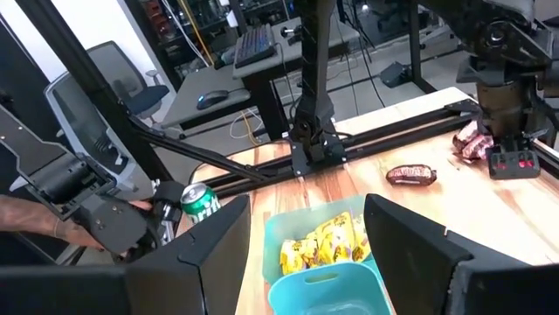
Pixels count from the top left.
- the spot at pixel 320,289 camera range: 0.39 m
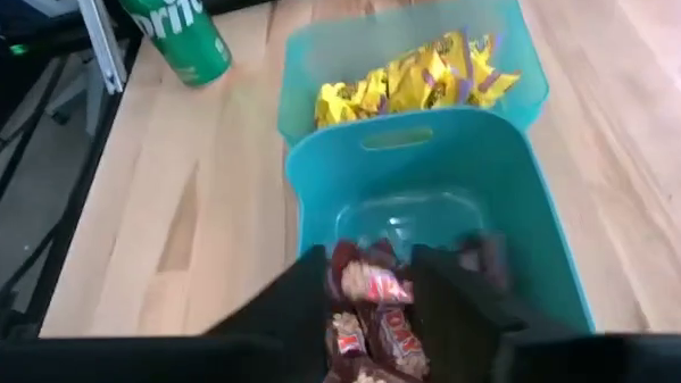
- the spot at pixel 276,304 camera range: 0.07 m
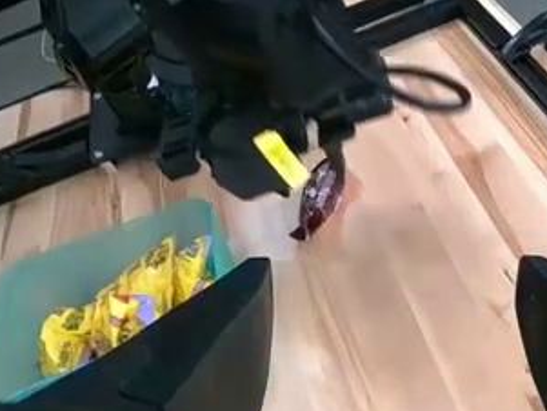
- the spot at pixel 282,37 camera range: 0.30 m
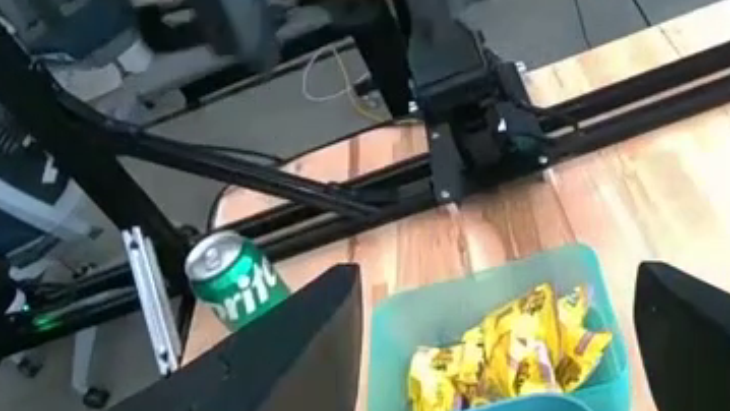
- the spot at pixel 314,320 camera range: 0.08 m
